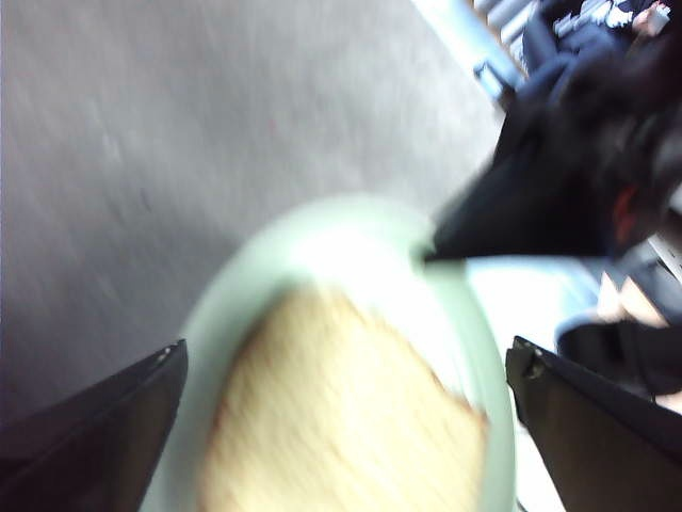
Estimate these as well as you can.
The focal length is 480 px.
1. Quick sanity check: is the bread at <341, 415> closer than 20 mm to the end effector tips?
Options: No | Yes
No
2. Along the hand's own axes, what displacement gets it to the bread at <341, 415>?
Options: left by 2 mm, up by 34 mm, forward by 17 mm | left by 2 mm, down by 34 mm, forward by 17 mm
left by 2 mm, down by 34 mm, forward by 17 mm
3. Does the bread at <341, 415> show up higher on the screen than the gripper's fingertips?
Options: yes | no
no
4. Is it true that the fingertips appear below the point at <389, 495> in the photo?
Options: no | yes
no
